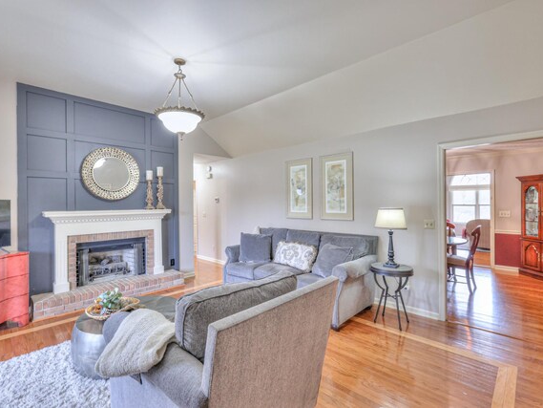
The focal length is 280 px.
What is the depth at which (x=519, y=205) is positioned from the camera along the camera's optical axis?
5.70 meters

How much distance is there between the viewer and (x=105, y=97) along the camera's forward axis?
4.03 metres

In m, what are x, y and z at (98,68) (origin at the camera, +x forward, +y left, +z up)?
(3.16, 1.96, 1.54)

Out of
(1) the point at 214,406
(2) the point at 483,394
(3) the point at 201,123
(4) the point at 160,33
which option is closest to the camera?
(1) the point at 214,406

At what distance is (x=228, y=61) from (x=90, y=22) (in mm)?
1255

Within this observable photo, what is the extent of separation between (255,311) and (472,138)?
10.3 ft

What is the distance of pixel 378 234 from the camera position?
3.85m

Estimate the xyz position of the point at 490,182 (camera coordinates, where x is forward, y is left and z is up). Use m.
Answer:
(6.09, -4.60, 0.46)

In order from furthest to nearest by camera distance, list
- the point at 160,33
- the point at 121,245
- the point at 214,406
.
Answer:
the point at 121,245
the point at 160,33
the point at 214,406

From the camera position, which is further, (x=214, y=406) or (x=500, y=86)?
(x=500, y=86)

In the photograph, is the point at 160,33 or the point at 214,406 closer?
the point at 214,406

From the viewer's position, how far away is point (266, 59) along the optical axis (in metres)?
2.97

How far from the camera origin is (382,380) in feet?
7.30

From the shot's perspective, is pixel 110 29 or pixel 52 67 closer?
pixel 110 29

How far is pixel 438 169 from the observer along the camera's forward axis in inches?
131

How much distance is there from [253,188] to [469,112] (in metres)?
3.54

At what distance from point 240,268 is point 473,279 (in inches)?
144

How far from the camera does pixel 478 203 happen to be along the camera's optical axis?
7.60 meters

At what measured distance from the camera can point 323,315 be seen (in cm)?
161

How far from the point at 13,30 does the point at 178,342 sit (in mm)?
3031

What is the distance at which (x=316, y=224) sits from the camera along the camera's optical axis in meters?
4.56

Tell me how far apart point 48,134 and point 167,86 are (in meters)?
1.75

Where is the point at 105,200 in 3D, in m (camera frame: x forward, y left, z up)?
(4.23, 2.53, 0.06)
